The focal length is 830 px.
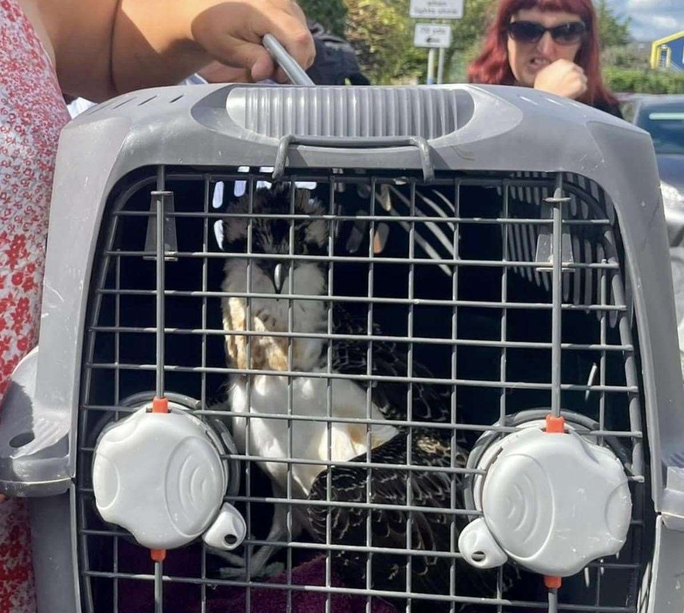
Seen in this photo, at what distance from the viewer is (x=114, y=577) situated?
1.06m

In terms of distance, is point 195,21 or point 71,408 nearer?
point 71,408

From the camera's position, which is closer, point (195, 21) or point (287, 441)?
point (287, 441)

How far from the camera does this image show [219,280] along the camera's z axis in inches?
55.2

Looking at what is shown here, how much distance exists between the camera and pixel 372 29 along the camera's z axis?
14.9 meters

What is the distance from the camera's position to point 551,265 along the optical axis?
98 cm

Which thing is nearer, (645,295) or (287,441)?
(645,295)

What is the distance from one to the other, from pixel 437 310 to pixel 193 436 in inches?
22.7

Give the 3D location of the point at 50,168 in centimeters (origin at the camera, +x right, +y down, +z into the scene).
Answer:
(-40, -19, 114)

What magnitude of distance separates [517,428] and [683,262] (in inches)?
59.9

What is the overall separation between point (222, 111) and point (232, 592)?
78 centimetres

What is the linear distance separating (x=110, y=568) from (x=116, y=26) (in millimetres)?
1078

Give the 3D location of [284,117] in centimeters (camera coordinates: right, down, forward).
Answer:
(-7, -23, 100)

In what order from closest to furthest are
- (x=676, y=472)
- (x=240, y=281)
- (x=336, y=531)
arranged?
(x=676, y=472) < (x=336, y=531) < (x=240, y=281)

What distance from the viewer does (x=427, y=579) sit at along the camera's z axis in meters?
1.18

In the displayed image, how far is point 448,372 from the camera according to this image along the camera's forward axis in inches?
55.2

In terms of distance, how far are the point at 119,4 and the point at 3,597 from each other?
1.16 metres

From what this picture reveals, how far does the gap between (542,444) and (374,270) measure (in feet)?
1.39

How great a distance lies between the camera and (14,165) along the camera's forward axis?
1071mm

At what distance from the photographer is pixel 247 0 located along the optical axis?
4.86ft

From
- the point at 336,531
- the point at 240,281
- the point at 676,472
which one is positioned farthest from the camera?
the point at 240,281

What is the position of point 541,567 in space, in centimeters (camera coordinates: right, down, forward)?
(23, 30, 96)

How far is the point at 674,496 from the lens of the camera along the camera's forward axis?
0.95 meters
